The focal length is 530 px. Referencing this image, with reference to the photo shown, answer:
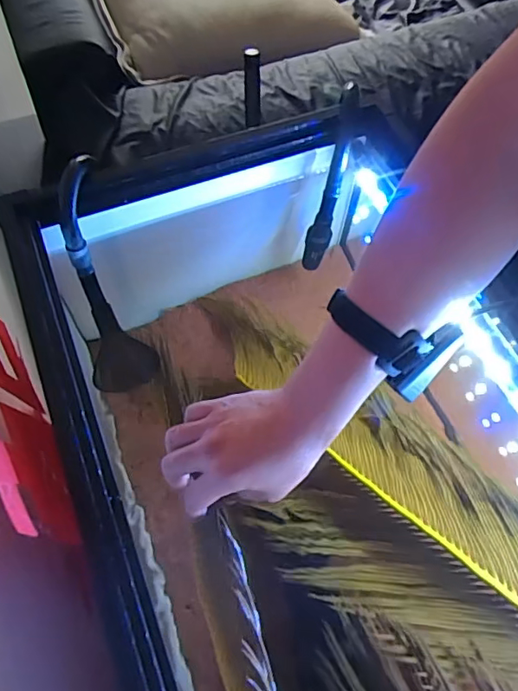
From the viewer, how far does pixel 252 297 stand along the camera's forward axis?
68.4 cm

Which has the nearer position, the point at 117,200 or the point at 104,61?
the point at 117,200

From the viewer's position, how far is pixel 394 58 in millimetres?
989

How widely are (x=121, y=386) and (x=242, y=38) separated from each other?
89.8 cm

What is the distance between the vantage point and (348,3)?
1.426 m

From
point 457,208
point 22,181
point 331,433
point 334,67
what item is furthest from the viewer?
point 334,67

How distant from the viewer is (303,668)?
1.566 ft

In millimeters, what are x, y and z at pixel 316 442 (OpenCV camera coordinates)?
(43, 72, 397)

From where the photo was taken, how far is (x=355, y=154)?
22.72 inches

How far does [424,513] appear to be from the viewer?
1.642ft

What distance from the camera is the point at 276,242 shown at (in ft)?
2.241

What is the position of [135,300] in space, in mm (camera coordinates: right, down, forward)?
(-158, -57, 679)

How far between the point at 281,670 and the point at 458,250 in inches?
15.41

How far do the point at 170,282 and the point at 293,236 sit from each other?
168 millimetres

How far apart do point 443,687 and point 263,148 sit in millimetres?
517

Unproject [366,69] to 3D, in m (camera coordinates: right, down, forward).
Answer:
(0.198, -0.507, 0.974)

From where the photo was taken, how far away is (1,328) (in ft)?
1.680

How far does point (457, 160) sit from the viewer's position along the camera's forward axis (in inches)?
12.46

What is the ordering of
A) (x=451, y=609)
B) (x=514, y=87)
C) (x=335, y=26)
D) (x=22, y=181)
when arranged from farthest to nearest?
(x=335, y=26) → (x=22, y=181) → (x=451, y=609) → (x=514, y=87)

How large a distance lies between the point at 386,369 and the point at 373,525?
210 mm

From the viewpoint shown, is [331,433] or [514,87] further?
[331,433]

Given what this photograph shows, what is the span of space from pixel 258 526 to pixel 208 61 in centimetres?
91.2

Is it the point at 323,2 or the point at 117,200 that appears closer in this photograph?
the point at 117,200
